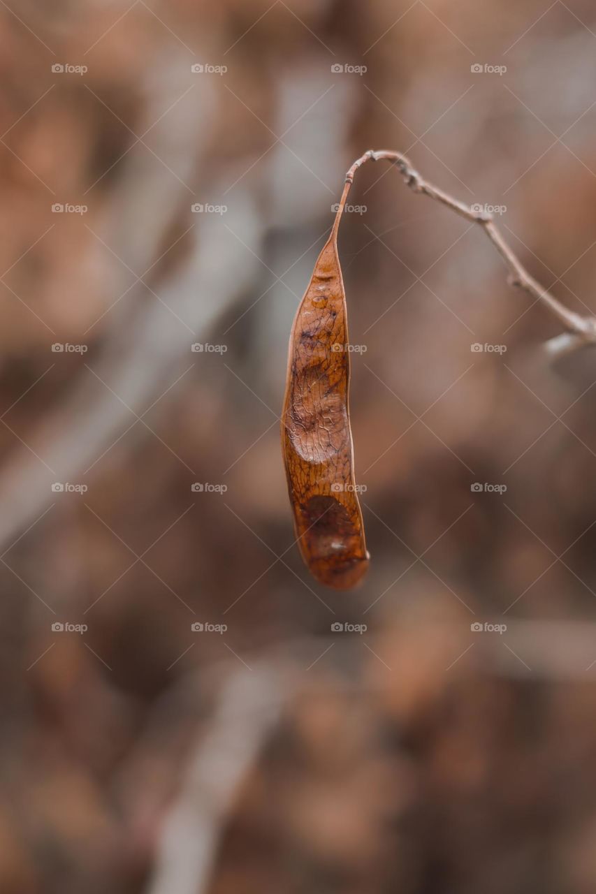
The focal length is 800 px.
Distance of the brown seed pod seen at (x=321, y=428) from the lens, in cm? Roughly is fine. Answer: 14
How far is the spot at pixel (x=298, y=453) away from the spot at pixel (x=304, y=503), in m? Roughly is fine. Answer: 0.01
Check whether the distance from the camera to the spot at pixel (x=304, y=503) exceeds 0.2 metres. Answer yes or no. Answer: No.
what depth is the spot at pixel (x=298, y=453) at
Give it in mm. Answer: 140
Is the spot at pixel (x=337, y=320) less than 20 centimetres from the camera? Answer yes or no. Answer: Yes.
